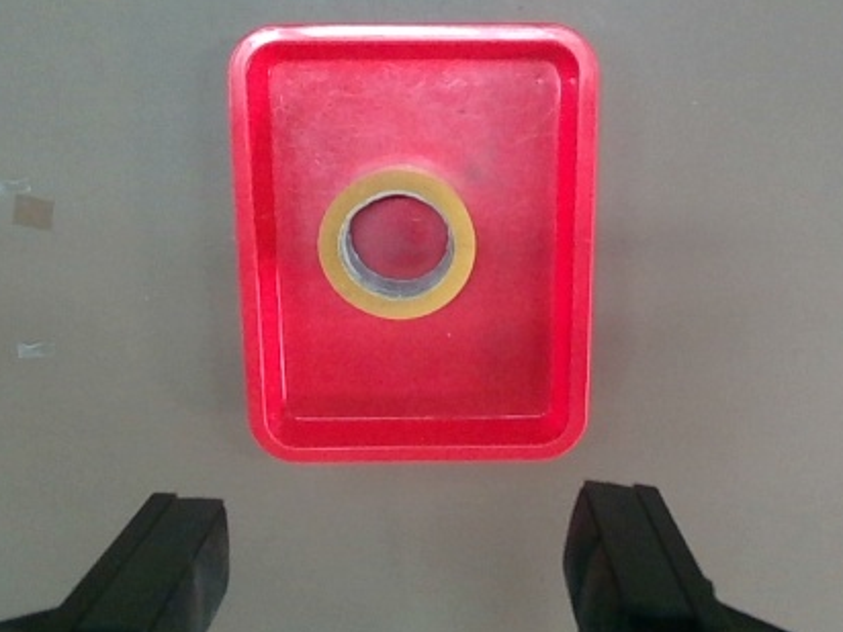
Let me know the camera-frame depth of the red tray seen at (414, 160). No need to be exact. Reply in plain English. Somewhere near 605 millimeters.
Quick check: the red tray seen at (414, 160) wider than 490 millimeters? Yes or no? no
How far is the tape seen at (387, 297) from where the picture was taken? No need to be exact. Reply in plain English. About 595 millimeters.
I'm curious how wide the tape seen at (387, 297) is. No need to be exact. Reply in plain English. About 114 millimeters, judging by the image.
